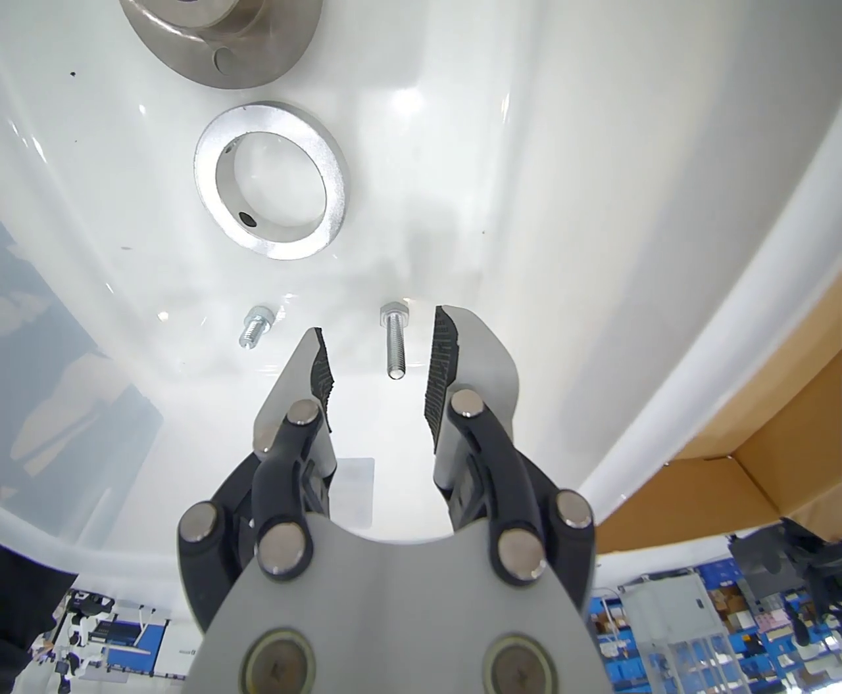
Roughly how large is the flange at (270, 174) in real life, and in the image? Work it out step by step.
Real size ≈ 5.3 cm
Opposite edges: (270, 102), (270, 257)
Apparent size = 257 - 102 = 155 px
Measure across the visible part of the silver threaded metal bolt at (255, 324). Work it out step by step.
Real size ≈ 2.1 cm
Opposite edges: (240, 345), (267, 309)
Apparent size = √((267 - 240)² + (345 - 309)²) = 45 px
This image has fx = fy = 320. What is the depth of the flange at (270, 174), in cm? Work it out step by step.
Depth = focal length · real size / apparent size = 320 · 5.3 / 155 = 10.9 cm
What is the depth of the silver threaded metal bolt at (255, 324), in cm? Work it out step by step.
Depth = focal length · real size / apparent size = 320 · 2.1 / 45 = 14.9 cm
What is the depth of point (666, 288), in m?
0.152
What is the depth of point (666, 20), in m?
0.087
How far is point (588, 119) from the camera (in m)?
0.106
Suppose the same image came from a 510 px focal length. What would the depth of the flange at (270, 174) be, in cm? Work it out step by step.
Depth = focal length · real size / apparent size = 510 · 5.3 / 155 = 17.4 cm
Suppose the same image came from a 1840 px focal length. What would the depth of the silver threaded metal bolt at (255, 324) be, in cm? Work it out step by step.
Depth = focal length · real size / apparent size = 1840 · 2.1 / 45 = 85.9 cm
